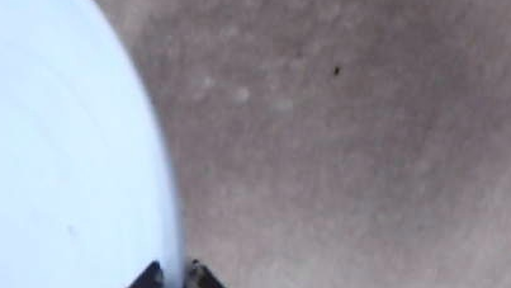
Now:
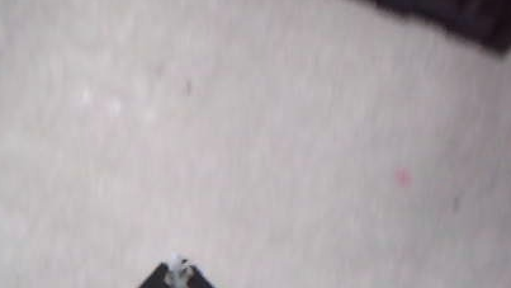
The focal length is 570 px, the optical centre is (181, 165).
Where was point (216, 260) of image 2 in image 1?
out of view
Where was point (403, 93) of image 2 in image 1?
out of view
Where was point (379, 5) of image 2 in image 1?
out of view
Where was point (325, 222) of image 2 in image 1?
out of view
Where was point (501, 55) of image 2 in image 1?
out of view
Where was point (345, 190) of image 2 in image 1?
out of view
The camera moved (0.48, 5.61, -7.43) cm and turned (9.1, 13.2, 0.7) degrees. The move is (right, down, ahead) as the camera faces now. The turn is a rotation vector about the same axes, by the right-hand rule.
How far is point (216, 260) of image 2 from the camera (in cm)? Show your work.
In image 1: out of view, so can't triangulate
Depth by eye ≈ 39.0 cm
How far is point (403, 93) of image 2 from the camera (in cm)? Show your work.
In image 1: out of view, so can't triangulate
Depth by eye ≈ 39.8 cm
